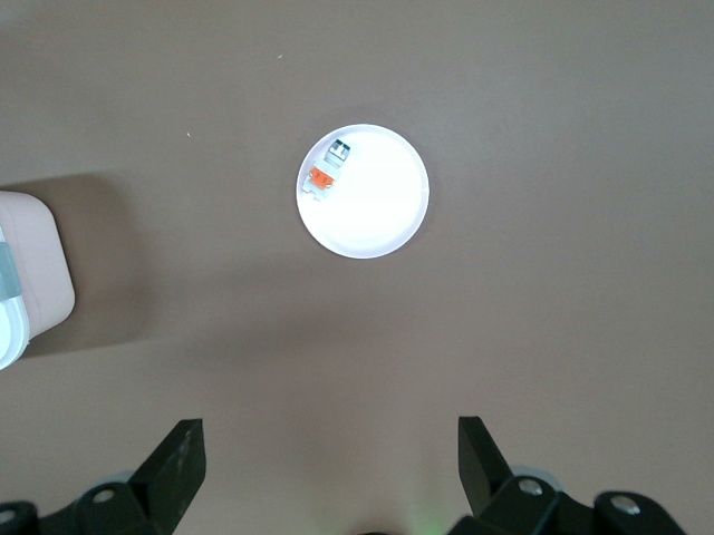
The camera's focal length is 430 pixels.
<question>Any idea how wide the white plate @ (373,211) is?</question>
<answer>About 18.4 centimetres.</answer>
